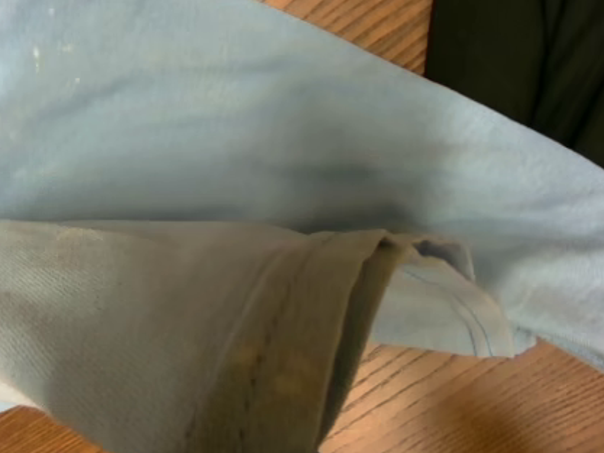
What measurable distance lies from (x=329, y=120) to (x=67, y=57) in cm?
13.7

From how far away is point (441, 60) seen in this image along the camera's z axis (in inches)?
9.08

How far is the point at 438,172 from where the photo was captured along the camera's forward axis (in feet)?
0.77

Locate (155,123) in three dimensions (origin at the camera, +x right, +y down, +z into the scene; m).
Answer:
(-0.076, -0.053, 0.234)

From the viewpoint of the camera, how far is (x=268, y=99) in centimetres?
23.4

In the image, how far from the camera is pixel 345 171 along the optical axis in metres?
0.24

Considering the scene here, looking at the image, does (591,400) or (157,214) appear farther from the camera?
(591,400)

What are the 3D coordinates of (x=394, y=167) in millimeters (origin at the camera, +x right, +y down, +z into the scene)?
(44, -29, 239)

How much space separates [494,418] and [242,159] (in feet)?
0.66

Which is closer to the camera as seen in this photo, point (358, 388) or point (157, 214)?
point (157, 214)

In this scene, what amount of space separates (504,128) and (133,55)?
7.09 inches

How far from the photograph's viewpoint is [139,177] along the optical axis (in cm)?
24.1

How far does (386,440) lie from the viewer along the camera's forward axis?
0.926 feet

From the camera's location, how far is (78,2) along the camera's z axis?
217 millimetres

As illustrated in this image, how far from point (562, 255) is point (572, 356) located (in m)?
0.07

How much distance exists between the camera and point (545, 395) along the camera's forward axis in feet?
0.91

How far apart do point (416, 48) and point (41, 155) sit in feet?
0.65

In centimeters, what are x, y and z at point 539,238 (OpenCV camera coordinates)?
(10.9, 0.5, 23.5)

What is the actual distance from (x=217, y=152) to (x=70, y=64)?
0.288 feet

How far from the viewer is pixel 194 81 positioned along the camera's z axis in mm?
231
